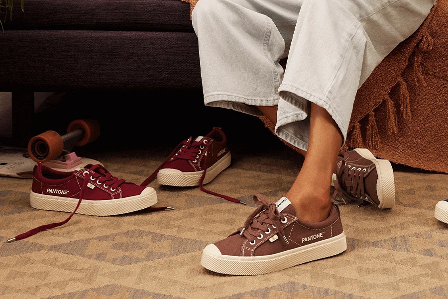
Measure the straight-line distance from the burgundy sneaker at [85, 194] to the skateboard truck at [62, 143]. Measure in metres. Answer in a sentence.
It's about 0.25 m.
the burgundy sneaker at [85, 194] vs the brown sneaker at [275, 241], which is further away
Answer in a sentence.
That's the burgundy sneaker.
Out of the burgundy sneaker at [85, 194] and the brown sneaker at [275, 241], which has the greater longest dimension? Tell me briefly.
The burgundy sneaker, in real size.
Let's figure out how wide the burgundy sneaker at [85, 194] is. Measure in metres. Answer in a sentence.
My estimate is 0.09 m.
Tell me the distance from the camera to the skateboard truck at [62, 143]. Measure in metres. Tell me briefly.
About 1.73 m.
